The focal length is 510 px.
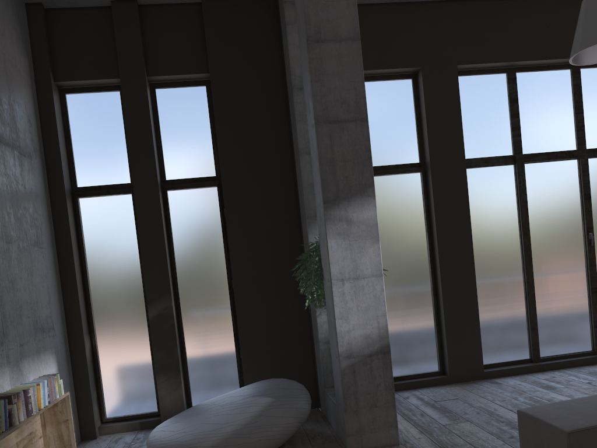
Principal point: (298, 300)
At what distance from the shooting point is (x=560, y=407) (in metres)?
4.06

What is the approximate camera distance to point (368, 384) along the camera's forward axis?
15.7 feet

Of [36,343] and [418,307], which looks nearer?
[36,343]

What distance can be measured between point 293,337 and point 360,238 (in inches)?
80.9

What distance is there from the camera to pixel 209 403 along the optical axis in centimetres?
554

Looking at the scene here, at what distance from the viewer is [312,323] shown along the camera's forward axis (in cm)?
623

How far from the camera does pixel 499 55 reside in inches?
272

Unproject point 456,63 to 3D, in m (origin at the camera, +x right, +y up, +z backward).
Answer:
(2.11, 3.18, -6.85)

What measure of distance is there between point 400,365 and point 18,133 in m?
5.36

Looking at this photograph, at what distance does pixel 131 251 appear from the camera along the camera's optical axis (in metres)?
6.43

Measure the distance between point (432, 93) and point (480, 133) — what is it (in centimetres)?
93

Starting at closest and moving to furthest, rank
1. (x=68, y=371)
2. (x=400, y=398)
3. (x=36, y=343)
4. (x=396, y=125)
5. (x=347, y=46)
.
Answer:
1. (x=347, y=46)
2. (x=36, y=343)
3. (x=68, y=371)
4. (x=400, y=398)
5. (x=396, y=125)

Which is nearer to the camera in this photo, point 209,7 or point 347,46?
point 347,46

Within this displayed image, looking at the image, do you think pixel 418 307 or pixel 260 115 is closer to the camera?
pixel 260 115

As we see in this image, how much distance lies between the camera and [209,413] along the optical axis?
5100mm

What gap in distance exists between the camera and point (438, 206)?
6888 millimetres

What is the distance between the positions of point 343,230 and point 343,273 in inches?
15.4

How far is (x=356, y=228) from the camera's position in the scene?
15.5ft

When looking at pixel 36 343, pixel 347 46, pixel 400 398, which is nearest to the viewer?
pixel 347 46

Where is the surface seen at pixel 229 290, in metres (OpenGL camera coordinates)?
(-0.88, 0.14, -6.53)

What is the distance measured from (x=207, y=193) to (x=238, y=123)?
0.95 m

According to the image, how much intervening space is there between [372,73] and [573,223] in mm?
3577

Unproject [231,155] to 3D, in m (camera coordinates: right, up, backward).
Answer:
(-0.81, 1.77, -6.22)
